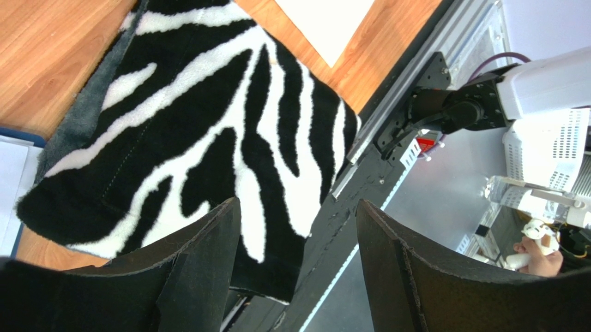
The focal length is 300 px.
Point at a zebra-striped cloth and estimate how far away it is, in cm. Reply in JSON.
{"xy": [208, 117], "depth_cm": 25.1}
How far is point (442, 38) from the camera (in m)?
0.499
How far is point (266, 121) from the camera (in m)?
0.304
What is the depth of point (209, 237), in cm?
9.7
